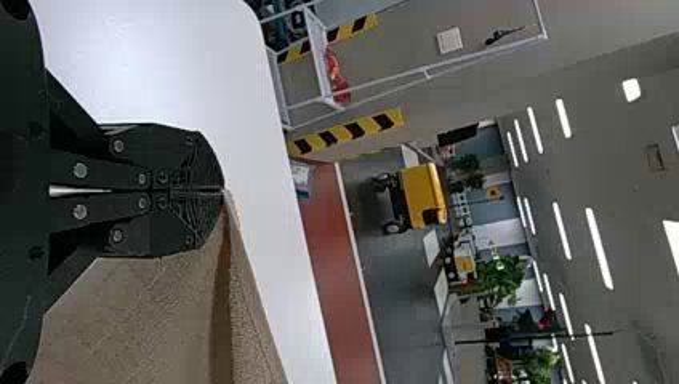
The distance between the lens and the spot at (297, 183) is 2.16 m.
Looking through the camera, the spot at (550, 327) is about 5.66 m away.
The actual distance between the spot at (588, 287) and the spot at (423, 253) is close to 3.36 m.
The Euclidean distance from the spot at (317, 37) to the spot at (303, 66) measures 0.33 m.
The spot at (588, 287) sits 6.59 m from the camera.
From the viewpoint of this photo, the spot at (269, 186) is 0.56 m away.
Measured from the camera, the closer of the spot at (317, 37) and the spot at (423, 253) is the spot at (317, 37).
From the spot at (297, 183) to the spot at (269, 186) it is 1.61 m.
